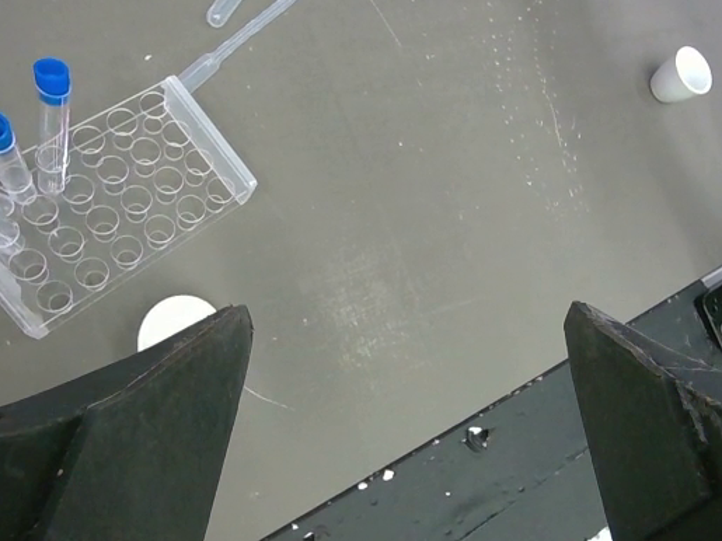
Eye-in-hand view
Seen from the camera, the surface at [330, 198] lies at a depth of thirty-six centimetres.
A string stretched from the surface at [611, 327] to the surface at [453, 398] would measure twenty-six centimetres.
The estimated distance from the surface at [227, 512] to the surface at [323, 224] is seventeen centimetres.
The depth of the surface at [122, 342] is thirty centimetres.
Checking the surface at [375, 195] against the surface at [611, 327], the one with less depth is the surface at [611, 327].
